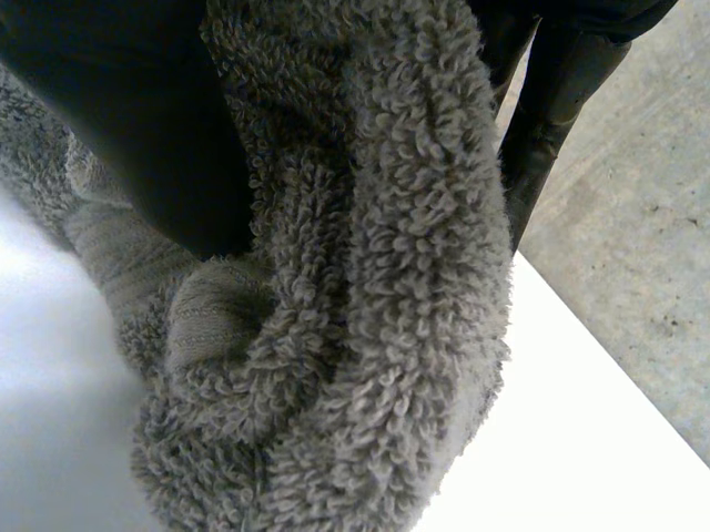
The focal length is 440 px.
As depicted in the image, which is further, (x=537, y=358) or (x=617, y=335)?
(x=617, y=335)

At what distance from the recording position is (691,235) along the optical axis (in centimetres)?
49.0

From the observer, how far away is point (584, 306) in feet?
1.820

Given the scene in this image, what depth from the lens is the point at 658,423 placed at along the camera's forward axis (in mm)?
452

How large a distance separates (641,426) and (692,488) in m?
0.056

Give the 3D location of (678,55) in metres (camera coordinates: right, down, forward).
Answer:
(0.386, -0.244, 0.511)

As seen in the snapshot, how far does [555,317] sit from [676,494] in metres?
0.187

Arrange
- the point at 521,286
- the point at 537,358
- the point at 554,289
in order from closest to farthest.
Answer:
the point at 537,358 < the point at 521,286 < the point at 554,289

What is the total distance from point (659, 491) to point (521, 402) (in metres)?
0.151

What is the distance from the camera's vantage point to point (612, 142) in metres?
0.547

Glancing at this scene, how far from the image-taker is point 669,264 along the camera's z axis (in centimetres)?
50.2

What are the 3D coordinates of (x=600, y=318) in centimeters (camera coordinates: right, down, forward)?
(31.2, 7.0, 54.2)

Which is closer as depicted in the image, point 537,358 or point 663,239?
point 537,358

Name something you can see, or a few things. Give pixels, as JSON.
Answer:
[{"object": "towel", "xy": [366, 331]}]

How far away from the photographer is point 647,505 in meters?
0.275

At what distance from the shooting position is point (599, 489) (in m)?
0.246

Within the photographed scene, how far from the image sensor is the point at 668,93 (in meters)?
0.514

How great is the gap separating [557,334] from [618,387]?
93 millimetres
